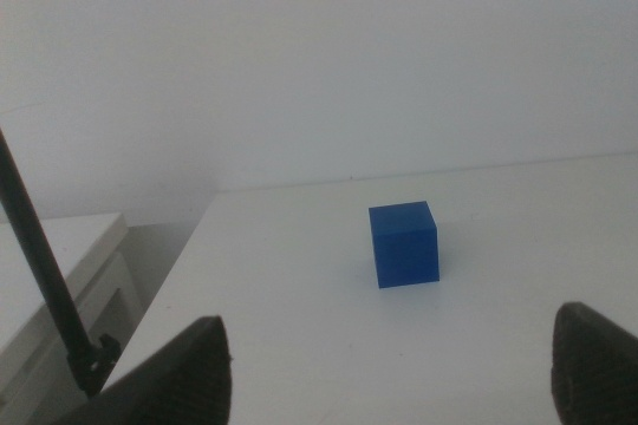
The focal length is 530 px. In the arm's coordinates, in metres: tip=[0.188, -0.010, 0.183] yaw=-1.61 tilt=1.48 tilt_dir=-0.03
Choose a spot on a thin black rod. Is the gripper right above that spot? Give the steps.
Thin black rod: pixel (43, 266)
Spot straight below the gripper: below the picture
Error right in the picture: about -0.267 m
Error up in the picture: about 0.255 m
Picture right, in the arm's axes = (cos(yaw), sin(yaw)) = (cos(-1.61), sin(-1.61)) = (-0.039, -0.999)
Picture up, in the arm's axes = (-sin(yaw), cos(yaw)) = (0.999, -0.039)
Move = error right * picture right + error up * picture up = -0.267 * (-0.039, -0.999) + 0.255 * (0.999, -0.039) = (0.265, 0.257) m
Target = tip + move = (0.188, -0.010) + (0.265, 0.257) = (0.453, 0.247) m
Length of the move = sqrt(0.265^2 + 0.257^2) = 0.369 m
Lined up (within 0.02 m)? 0.369 >= 0.02, so no
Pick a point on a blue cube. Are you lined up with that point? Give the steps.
Blue cube: pixel (404, 244)
Spot straight below the gripper: below the picture
Error right in the picture: about 0.007 m
Error up in the picture: about 0.270 m
Picture right, in the arm's axes = (cos(yaw), sin(yaw)) = (cos(-1.61), sin(-1.61)) = (-0.039, -0.999)
Picture up, in the arm's axes = (-sin(yaw), cos(yaw)) = (0.999, -0.039)
Move = error right * picture right + error up * picture up = 0.007 * (-0.039, -0.999) + 0.270 * (0.999, -0.039) = (0.269, -0.018) m
Target = tip + move = (0.188, -0.010) + (0.269, -0.018) = (0.457, -0.028) m
Length of the move = sqrt(0.269^2 + (-0.018)^2) = 0.270 m
Lined up (within 0.02 m)? 0.270 >= 0.02, so no
